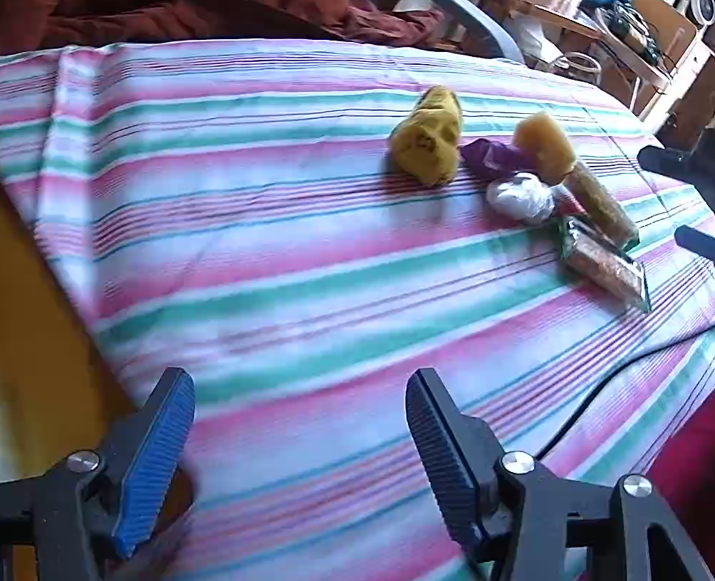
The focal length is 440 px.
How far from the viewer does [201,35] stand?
16.88 inches

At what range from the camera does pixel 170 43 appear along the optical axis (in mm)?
354

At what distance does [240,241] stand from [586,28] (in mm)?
1261

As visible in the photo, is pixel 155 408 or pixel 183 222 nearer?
pixel 155 408

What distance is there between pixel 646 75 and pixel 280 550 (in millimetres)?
1971

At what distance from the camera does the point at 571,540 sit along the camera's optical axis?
71mm

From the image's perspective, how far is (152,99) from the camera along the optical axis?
0.297 metres

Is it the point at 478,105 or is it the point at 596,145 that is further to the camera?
the point at 596,145

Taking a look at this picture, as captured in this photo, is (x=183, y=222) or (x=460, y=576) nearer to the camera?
(x=460, y=576)

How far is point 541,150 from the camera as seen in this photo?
13.57 inches

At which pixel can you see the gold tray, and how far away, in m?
(25, 275), 0.193 m

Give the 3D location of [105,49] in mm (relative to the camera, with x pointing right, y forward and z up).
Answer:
(-240, 326, 234)

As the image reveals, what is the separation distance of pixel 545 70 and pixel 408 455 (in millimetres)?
1180

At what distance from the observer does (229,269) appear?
0.240m

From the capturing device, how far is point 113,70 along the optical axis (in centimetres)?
30.9

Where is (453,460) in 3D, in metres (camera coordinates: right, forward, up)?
(0.021, 0.086, -0.035)

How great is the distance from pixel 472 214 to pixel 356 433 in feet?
0.670

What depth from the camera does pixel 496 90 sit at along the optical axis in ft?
1.614
